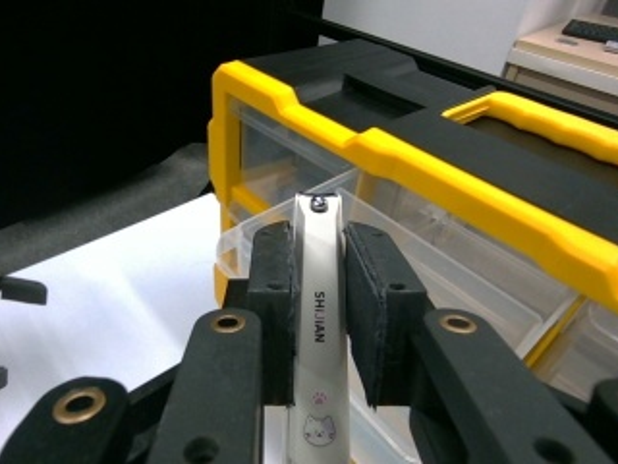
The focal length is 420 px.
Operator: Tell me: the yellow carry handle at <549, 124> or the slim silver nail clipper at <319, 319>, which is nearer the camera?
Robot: the slim silver nail clipper
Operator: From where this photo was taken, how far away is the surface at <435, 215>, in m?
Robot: 0.236m.
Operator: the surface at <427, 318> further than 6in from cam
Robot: No.
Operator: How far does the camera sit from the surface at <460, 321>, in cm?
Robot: About 7.0cm from the camera.
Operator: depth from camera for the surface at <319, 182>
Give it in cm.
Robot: 27.5cm or so.
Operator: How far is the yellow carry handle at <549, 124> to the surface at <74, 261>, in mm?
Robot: Roughly 554mm in a straight line.
